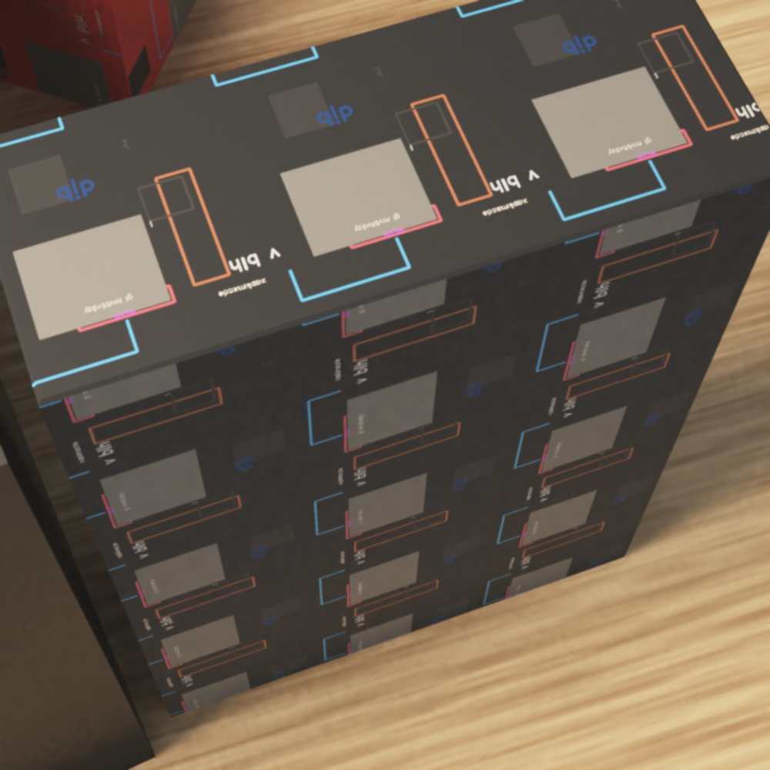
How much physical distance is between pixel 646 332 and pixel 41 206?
0.137 metres

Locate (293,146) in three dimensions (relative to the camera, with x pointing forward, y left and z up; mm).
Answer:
(300, 18, 47)

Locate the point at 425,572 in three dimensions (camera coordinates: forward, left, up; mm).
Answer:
(434, -12, -54)

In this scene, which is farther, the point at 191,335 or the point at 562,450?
the point at 562,450

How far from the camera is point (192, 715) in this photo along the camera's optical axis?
18.46 inches

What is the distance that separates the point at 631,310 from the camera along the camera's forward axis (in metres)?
0.330

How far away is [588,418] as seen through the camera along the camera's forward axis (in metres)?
0.376

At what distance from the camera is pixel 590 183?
0.974ft

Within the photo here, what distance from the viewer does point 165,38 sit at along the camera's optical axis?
0.576 m

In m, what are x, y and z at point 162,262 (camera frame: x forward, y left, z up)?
(0.287, 0.042, 0.023)

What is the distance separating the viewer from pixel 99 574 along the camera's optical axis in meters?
0.489

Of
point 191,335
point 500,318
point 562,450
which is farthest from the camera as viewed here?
point 562,450

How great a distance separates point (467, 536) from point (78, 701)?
113 mm

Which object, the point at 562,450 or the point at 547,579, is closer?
the point at 562,450

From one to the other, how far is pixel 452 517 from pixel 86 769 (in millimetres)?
136

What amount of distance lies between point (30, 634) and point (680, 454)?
0.827ft

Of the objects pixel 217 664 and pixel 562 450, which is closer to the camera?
pixel 562 450

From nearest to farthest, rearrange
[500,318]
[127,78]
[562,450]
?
[500,318] → [562,450] → [127,78]

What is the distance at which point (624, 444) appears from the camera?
40.2 cm

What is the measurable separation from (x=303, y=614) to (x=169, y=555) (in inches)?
3.19

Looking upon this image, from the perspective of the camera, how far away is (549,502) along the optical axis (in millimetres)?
420

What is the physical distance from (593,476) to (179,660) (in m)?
0.126

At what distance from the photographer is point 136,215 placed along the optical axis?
11.49 inches
